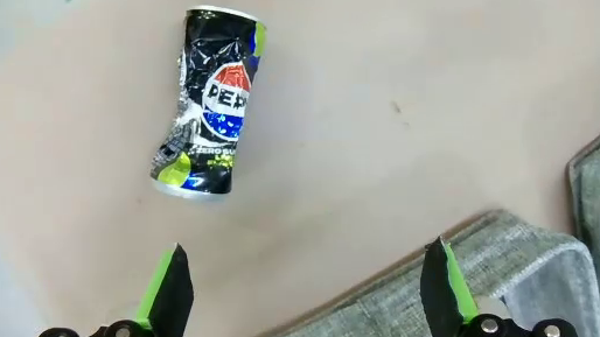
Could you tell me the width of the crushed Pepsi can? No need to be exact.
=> 41 mm.
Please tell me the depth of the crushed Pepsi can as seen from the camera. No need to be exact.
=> 245 mm.
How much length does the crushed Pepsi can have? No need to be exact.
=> 110 mm.
